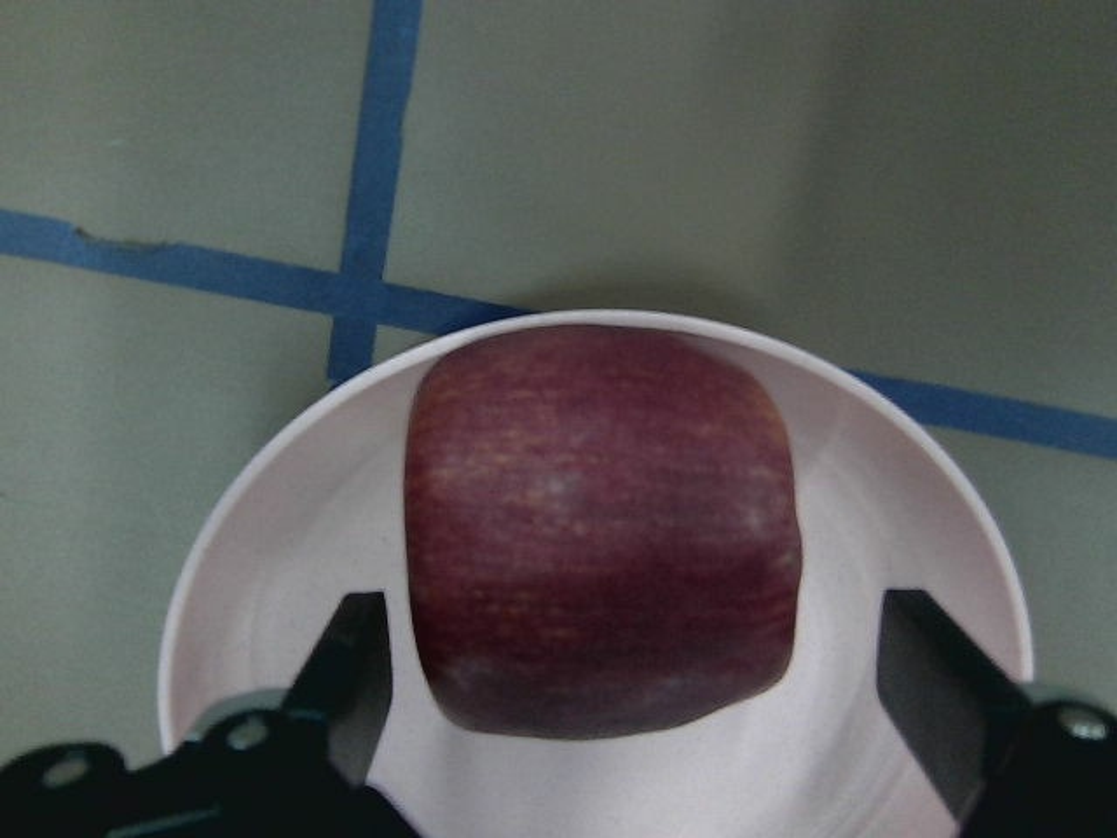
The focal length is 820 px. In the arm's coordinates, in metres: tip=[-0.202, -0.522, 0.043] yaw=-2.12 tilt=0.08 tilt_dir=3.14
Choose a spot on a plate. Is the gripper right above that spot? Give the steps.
Plate: at (805, 760)
Spot straight below the gripper: (631, 614)
Error right in the image ≈ 0.050 m
Error up in the image ≈ -0.069 m
Image right, in the arm's axes = (cos(yaw), sin(yaw)) = (cos(-2.12), sin(-2.12)) = (-0.522, -0.853)
Image up, in the arm's axes = (-sin(yaw), cos(yaw)) = (0.853, -0.522)
Move = error right · image right + error up · image up = 0.050 · (-0.522, -0.853) + (-0.069) · (0.853, -0.522) = (-0.085, -0.007) m
New position = tip + move = (-0.202, -0.522) + (-0.085, -0.007) = (-0.287, -0.529) m
Length of the move = √((-0.085)² + (-0.007)²) = 0.085 m
Lined up (within 0.02 m)? 0.085 ≥ 0.02, so no
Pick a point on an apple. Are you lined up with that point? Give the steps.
Apple: at (603, 528)
Spot straight below the gripper: (631, 614)
Error right in the image ≈ -0.007 m
Error up in the image ≈ 0.033 m
Image right, in the arm's axes = (cos(yaw), sin(yaw)) = (cos(-2.12), sin(-2.12)) = (-0.522, -0.853)
Image up, in the arm's axes = (-sin(yaw), cos(yaw)) = (0.853, -0.522)
Move = error right · image right + error up · image up = -0.007 · (-0.522, -0.853) + 0.033 · (0.853, -0.522) = (0.032, -0.011) m
New position = tip + move = (-0.202, -0.522) + (0.032, -0.011) = (-0.170, -0.533) m
Length of the move = √(0.032² + (-0.011)²) = 0.034 m
Lined up (within 0.02 m)? 0.034 ≥ 0.02, so no
